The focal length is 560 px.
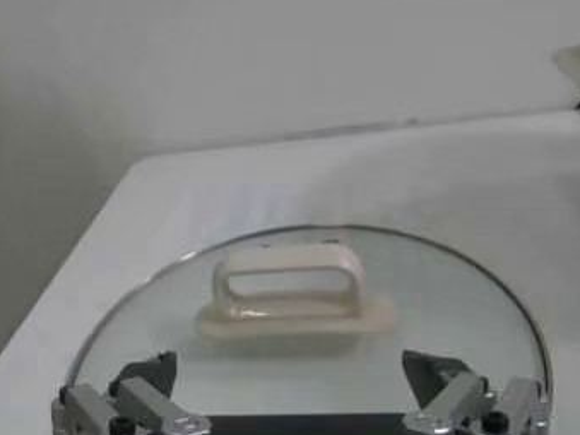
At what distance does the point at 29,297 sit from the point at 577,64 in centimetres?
73.1

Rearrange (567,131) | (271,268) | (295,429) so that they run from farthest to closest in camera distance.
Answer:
(567,131) → (271,268) → (295,429)

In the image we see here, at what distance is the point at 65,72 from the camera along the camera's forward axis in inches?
24.87

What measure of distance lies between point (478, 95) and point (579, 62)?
28.1cm

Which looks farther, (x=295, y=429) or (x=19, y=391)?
(x=19, y=391)

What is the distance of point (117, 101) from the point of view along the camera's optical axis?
646mm

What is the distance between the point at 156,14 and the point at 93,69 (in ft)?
0.325

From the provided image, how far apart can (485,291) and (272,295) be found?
0.142 metres

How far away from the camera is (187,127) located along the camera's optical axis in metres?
0.658

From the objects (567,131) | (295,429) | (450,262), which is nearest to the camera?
(295,429)

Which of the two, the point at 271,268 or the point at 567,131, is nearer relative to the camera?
the point at 271,268

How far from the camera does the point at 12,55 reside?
624 millimetres

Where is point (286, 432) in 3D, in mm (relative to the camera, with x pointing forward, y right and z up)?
(159, -1, -61)

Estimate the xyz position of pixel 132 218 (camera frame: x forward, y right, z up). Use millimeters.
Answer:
(533, -152, -1)

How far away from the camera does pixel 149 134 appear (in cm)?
66.5

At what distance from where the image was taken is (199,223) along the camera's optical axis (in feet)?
1.667

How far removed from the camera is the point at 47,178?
0.697 metres

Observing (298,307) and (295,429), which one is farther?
(298,307)

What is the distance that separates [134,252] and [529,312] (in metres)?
0.309

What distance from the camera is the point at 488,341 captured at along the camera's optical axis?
33.3 centimetres

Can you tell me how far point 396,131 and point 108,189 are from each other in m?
0.358

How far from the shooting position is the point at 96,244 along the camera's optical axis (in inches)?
19.63

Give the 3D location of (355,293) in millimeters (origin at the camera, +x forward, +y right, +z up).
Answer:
(318, 36, -43)
